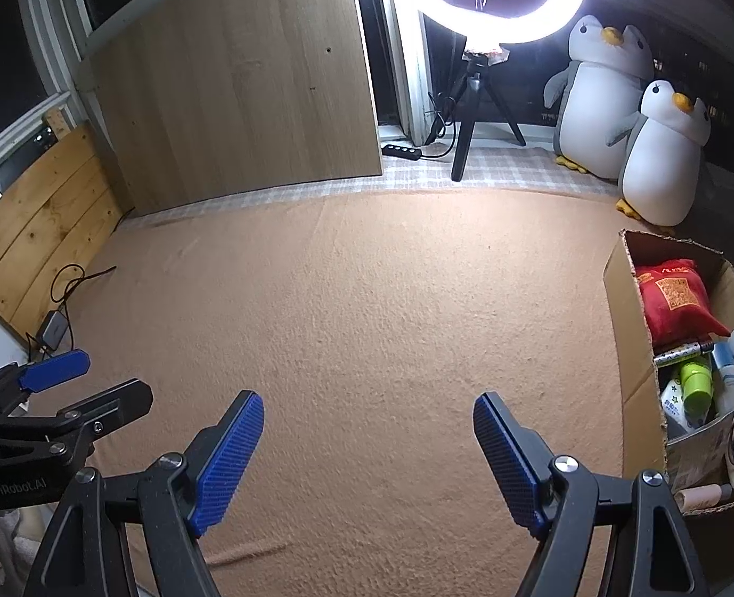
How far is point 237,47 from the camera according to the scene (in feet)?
1.19

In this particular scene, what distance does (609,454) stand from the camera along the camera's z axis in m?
0.18

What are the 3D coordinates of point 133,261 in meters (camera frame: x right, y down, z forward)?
(-0.417, -0.068, 0.477)

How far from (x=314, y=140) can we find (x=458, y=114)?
0.744 feet

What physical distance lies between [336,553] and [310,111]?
20.73 inches

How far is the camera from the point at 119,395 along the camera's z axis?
0.12 m

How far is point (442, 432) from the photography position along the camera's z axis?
231 millimetres

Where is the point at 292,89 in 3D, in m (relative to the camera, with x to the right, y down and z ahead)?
(-0.110, -0.310, 0.408)

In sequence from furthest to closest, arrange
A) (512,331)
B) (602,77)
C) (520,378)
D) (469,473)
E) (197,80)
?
(197,80)
(602,77)
(512,331)
(520,378)
(469,473)

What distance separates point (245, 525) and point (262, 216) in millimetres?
407

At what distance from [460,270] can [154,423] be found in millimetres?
359

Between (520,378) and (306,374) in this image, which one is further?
(306,374)

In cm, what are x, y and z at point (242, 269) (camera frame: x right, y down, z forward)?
(-15.8, -3.7, 39.6)

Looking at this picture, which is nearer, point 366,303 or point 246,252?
point 366,303

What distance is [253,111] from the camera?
43.6cm

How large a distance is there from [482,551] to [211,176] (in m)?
0.64

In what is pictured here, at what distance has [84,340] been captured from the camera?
37.5 centimetres

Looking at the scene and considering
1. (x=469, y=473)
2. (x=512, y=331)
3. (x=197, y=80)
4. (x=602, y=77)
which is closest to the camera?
(x=469, y=473)

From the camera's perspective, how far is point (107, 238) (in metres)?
0.58

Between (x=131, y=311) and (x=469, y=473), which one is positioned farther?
(x=131, y=311)

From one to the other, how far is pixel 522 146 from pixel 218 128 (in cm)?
52.6

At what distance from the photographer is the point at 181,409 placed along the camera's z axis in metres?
0.28

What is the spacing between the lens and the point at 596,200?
0.37m
